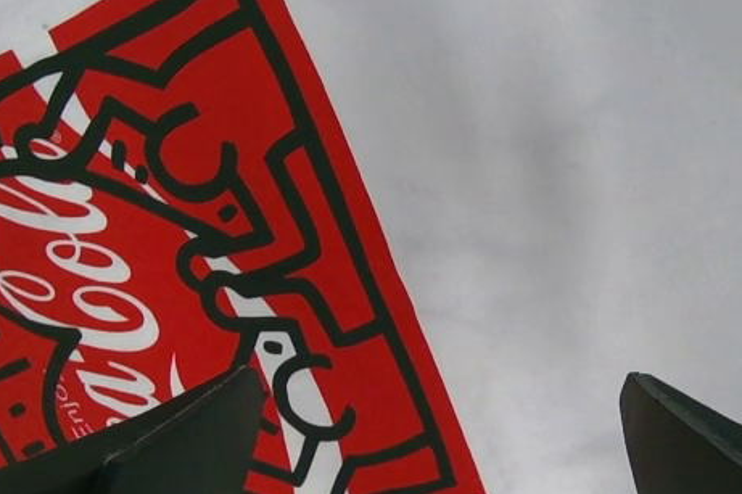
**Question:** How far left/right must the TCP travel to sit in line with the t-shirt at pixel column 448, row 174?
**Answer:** 0.2 centimeters right

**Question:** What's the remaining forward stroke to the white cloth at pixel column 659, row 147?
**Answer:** 11.3 centimeters

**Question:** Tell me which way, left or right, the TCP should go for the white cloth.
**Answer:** right

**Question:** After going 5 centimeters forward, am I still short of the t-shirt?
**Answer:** yes

